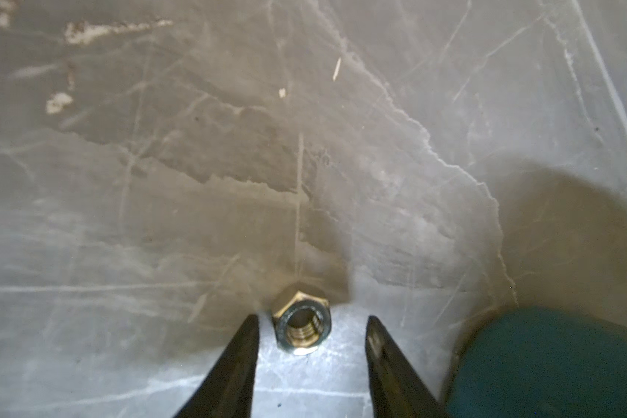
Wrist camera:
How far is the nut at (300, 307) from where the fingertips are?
0.3in

